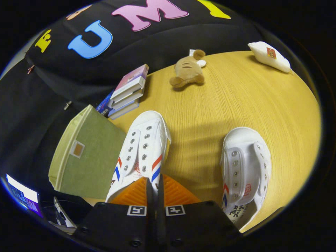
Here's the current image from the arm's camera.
Let me know the depth of the point at (217,149). Report lengths in m.
0.215 meters.
How much farther from the viewer is the brown plush toy at (188,70) than the table at (237,104) in m?
0.095 meters.
The point at (230,85) is less than 0.4 meters from camera, true? Yes or no?
Yes.
